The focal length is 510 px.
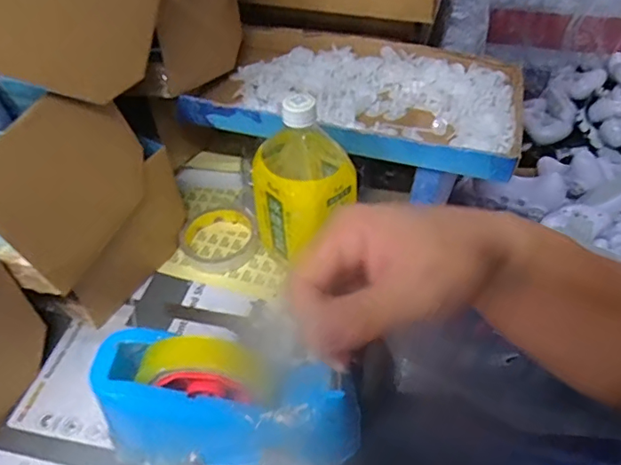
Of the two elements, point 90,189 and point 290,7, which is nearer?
point 90,189

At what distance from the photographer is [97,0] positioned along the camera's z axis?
1.365 feet

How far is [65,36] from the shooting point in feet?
1.321

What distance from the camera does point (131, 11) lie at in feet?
1.453

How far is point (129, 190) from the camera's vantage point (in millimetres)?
483

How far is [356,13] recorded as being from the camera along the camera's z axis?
62.8cm

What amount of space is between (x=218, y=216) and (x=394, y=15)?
32.2cm

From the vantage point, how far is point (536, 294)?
279mm

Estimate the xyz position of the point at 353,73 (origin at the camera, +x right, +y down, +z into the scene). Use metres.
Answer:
(0.053, -0.199, 0.637)

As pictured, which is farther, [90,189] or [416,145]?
[416,145]

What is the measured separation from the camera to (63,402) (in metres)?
0.471

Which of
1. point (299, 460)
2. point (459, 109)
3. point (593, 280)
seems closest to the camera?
point (593, 280)

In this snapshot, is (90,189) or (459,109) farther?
(459,109)

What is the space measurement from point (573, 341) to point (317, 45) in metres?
0.487

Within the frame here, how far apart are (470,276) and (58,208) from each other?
0.341 meters

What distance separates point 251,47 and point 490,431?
56.3cm

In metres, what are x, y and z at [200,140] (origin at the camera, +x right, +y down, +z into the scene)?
(-0.145, -0.122, 0.680)

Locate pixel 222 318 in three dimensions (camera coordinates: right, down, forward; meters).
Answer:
(-0.091, 0.088, 0.531)

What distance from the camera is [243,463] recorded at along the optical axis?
42.7cm

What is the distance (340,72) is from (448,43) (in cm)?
18.7

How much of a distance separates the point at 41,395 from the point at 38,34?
31.5 cm

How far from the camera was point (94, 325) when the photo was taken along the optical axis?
525 millimetres

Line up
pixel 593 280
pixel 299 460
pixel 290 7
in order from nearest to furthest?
pixel 593 280 → pixel 299 460 → pixel 290 7
